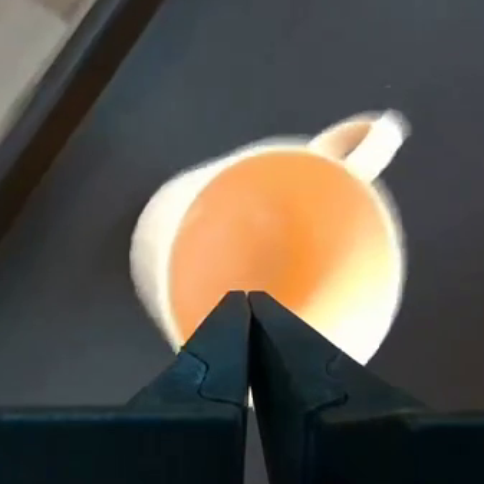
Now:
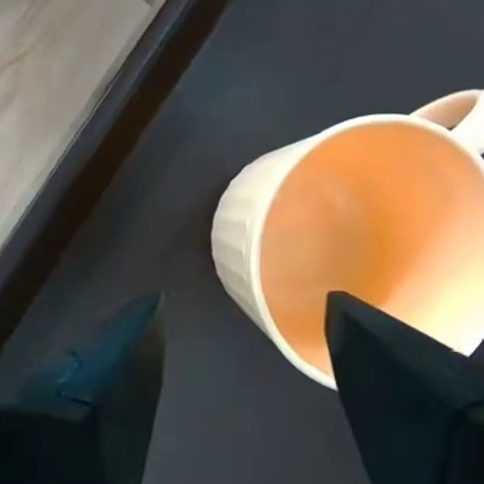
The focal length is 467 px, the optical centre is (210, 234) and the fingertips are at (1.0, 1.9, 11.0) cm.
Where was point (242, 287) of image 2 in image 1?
[155, 307]
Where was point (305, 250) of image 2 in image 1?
[225, 265]
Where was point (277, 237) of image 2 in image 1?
[198, 253]
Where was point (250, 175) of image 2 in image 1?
[161, 200]
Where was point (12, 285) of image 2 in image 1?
out of view
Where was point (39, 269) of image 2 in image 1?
out of view
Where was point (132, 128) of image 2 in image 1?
[50, 147]
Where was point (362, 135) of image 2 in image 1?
[264, 163]
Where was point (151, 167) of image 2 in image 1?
[70, 186]
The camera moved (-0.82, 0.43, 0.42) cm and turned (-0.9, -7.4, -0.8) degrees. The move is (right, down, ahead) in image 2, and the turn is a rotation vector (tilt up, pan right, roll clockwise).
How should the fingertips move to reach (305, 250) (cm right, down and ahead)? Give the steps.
In image 1: (225, 265)
Lens distortion: small
With the camera's turn undone = (225, 265) rotated by (0.9, 7.4, 0.8) degrees = (286, 259)
Disparity in x = 286 - 305 = -19 px
Pixels from centre = 286 - 210 = 76 px
Depth = (focal length * move right - pixels from centre * move ahead) / disparity = (467 * (-0.82) - 76 * 0.42) / (-19) = (-382.94 - 31.92) / (-19) = -414.86 / (-19) = 21.8 cm
Right of the camera = (x - centre x) * depth / focal length = (305 - 210) * 21.8 / 467 = 4.4 cm
Down from the camera = (y - centre y) * depth / focal length = (250 - 234) * 21.8 / 467 = 0.7 cm
Offset = (right, down, depth) - fingertips = (4.4, 0.7, 21.8) - (1.0, 1.9, 11.0) = (3.4, -1.2, 10.8) cm
Between the fingers? no
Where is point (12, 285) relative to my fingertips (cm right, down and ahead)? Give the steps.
In image 1: out of view, so can't triangulate
Depth ~ 19.6 cm
Right of the camera = (x - centre x) * depth / focal length = (12 - 210) * 19.6 / 467 = -8.3 cm
Down from the camera = (y - centre y) * depth / focal length = (285 - 234) * 19.6 / 467 = 2.1 cm
Offset = (right, down, depth) - fingertips = (-8.3, 2.1, 19.6) - (1.0, 1.9, 11.0) = (-9.3, 0.2, 8.6) cm
Between the fingers? no
